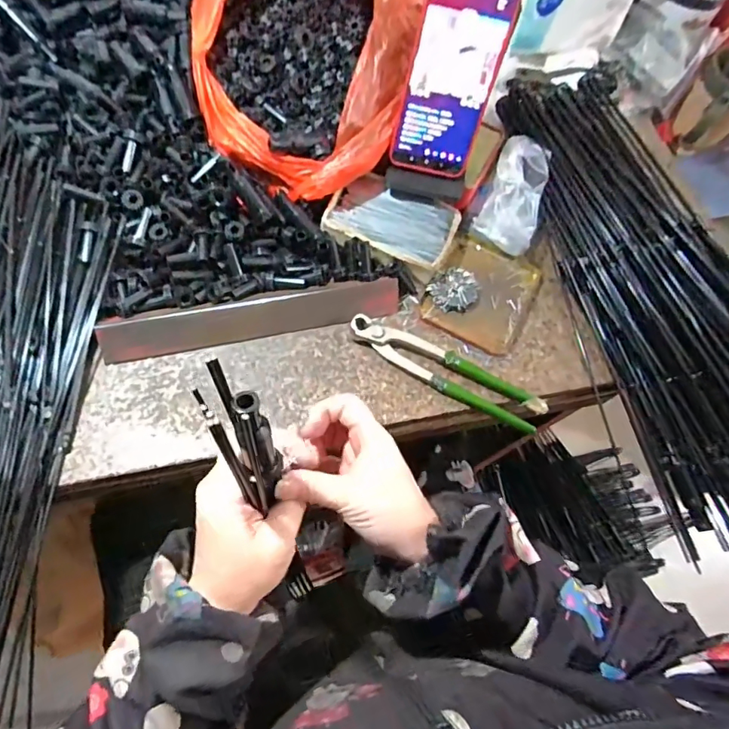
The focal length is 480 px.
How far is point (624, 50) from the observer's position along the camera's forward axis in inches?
26.79

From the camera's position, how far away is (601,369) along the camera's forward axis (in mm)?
512

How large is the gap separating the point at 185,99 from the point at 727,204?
2.745 feet

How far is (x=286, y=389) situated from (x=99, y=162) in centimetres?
28.5

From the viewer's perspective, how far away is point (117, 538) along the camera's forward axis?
588 millimetres

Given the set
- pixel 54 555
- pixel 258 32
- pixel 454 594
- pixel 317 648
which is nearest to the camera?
pixel 454 594

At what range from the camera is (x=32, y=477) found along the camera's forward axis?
36.9cm

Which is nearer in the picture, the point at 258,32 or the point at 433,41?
the point at 433,41

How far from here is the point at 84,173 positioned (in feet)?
1.53

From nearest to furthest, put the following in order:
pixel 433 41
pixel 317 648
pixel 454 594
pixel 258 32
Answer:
pixel 454 594 → pixel 317 648 → pixel 433 41 → pixel 258 32

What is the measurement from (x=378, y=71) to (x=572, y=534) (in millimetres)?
1051

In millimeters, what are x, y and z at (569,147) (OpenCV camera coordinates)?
(223, -238, 569)

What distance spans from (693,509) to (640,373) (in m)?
0.14

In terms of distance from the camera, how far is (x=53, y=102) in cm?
48.3

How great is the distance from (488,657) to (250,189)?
429 mm

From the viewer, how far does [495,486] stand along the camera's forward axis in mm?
1161

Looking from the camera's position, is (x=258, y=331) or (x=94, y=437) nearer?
(x=94, y=437)

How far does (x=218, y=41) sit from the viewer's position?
0.47 meters

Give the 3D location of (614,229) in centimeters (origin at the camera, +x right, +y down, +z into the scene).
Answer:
(25.7, -13.8, 53.3)

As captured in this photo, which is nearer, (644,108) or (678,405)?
(678,405)

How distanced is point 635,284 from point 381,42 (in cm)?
34.1

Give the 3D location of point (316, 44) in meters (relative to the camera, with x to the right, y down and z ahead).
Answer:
(-0.051, -0.318, 0.497)

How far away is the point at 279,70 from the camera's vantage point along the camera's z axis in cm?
49.4
